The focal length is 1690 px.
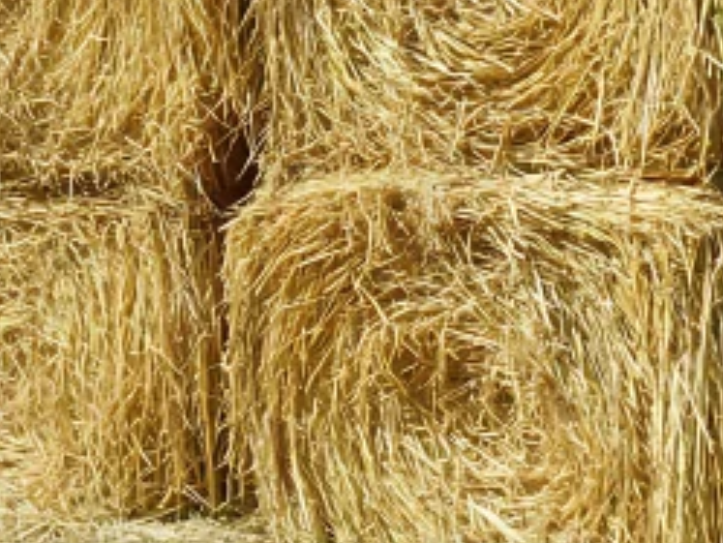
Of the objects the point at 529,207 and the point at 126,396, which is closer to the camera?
the point at 529,207

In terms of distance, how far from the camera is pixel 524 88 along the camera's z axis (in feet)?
14.8

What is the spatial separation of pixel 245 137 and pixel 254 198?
30 cm

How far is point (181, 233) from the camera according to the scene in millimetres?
5135

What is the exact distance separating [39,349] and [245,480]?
0.80m

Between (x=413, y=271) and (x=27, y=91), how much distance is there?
1.44 metres

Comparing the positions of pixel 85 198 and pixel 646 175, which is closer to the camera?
pixel 646 175

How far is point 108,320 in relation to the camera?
5272mm

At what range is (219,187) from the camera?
5206 millimetres

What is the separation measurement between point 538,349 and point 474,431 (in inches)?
14.5

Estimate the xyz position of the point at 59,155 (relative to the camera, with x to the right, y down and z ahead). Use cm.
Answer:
(-95, -37, 529)

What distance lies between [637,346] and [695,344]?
0.53 feet

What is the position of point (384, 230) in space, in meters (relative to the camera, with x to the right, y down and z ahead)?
(0.06, -0.11, 4.68)

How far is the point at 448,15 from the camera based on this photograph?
15.2ft

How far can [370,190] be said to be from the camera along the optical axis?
4.67 meters

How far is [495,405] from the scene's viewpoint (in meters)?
4.74

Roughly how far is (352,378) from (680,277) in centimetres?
107

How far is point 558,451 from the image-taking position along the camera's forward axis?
4.60 metres

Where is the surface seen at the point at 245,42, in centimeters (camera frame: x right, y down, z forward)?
(-35, -69, 506)

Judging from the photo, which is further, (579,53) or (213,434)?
(213,434)

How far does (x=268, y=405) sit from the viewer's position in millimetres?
5005
